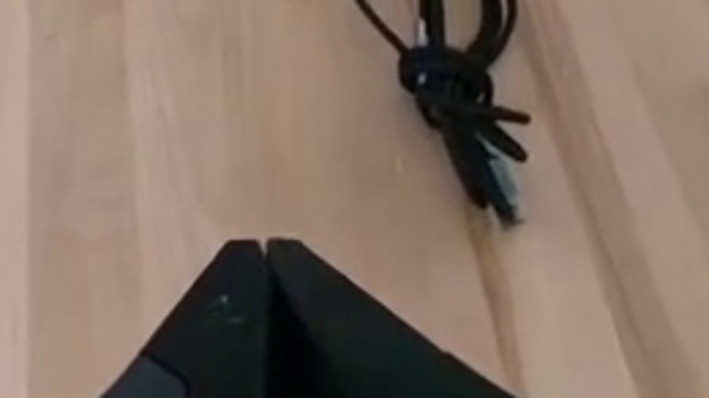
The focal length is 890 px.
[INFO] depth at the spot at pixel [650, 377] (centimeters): 36.6
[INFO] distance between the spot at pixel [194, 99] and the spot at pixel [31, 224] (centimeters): 9.4
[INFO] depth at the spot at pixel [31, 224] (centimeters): 36.6
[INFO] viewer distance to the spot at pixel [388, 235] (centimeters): 38.0
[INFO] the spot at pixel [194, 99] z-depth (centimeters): 40.2
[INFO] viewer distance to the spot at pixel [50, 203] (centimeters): 37.1
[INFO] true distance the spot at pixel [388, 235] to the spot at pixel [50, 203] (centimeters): 14.6
